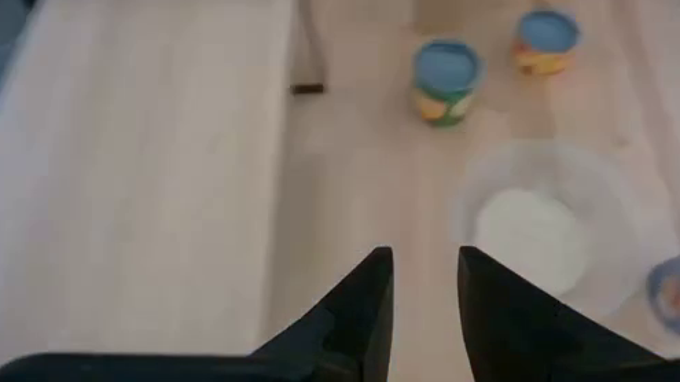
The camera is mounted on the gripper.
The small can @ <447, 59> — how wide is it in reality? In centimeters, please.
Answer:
5.5
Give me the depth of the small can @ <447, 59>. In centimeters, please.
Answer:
41.9
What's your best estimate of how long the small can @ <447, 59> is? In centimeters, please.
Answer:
8.1
